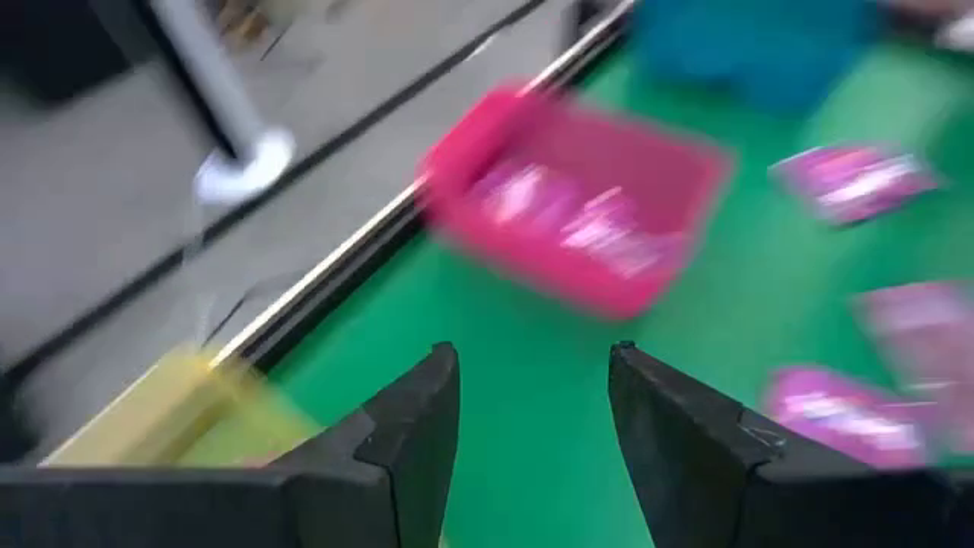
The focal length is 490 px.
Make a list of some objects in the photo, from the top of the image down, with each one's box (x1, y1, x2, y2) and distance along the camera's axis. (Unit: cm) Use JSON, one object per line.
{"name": "pink plastic bin", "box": [420, 87, 727, 318], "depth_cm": 36.6}
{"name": "pink packet", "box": [772, 146, 936, 224], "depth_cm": 38.9}
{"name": "pink packet", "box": [861, 282, 974, 452], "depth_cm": 31.9}
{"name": "pink packet", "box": [767, 367, 927, 469], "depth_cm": 28.2}

